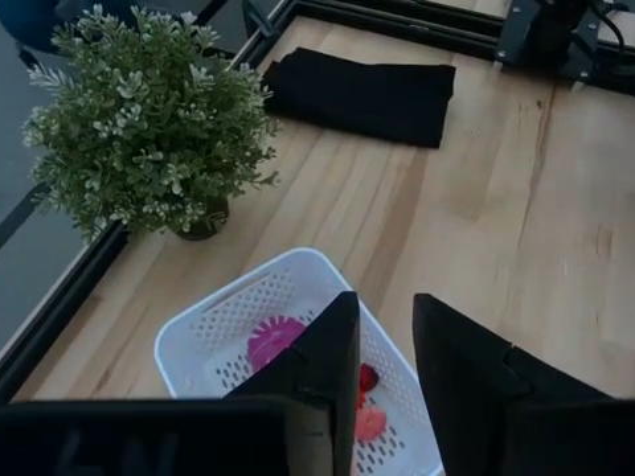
Quick one: depth of the spot at pixel (238, 266), in centimeters?
44.3 centimeters
Compare the spot at pixel (65, 239) with the spot at pixel (574, 76): which one is closer to the camera?
the spot at pixel (574, 76)
I need to know which is nearer the camera, the spot at pixel (400, 110) or the spot at pixel (113, 280).
the spot at pixel (113, 280)
distance the spot at pixel (400, 110) and the spot at pixel (113, 280)
(in centimeters)
37.6 centimeters
Check whether the distance from the camera to the spot at pixel (355, 201) is below 20 centimeters. (Y/N)
N
is the camera less than 20 centimeters away from the spot at pixel (511, 130)
(Y/N)
N
how far is it the spot at pixel (238, 266) to the spot at pixel (574, 76)
(in centimeters)
48.8 centimeters
